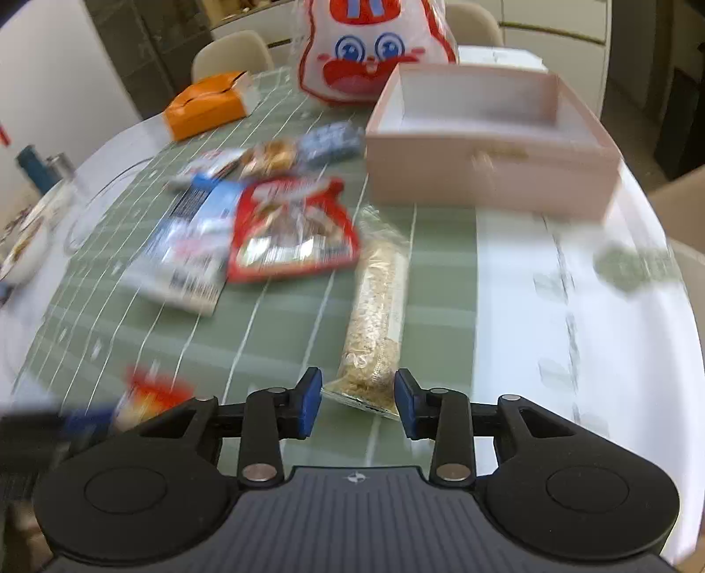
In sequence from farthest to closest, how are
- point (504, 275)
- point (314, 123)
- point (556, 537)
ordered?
point (314, 123), point (504, 275), point (556, 537)

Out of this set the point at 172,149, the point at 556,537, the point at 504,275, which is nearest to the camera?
the point at 556,537

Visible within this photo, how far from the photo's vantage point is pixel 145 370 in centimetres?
21.8

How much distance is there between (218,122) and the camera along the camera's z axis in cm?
46.6

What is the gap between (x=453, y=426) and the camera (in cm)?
7.5

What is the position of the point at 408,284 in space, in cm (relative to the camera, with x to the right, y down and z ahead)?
(3.4, -0.8, 21.5)

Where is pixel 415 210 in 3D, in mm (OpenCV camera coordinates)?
(47, -69, 255)

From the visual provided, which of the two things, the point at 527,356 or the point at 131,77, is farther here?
the point at 131,77

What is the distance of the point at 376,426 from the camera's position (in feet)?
0.55

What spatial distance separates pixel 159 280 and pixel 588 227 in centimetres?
34.5

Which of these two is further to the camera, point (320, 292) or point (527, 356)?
point (320, 292)

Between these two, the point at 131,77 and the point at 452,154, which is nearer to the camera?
the point at 452,154

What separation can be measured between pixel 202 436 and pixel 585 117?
347 mm

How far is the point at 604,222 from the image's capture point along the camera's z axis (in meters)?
0.21

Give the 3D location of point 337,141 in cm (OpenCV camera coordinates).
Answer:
(-2.0, -16.3, 32.0)

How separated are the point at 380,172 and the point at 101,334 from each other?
30.2 cm

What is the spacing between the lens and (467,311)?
0.20m

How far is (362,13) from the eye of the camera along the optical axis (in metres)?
0.28

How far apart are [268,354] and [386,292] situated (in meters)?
0.09

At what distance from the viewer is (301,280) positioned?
0.772 ft

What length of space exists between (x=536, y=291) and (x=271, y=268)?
0.18 m

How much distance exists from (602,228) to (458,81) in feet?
0.76

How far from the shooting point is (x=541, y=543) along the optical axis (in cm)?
3.3
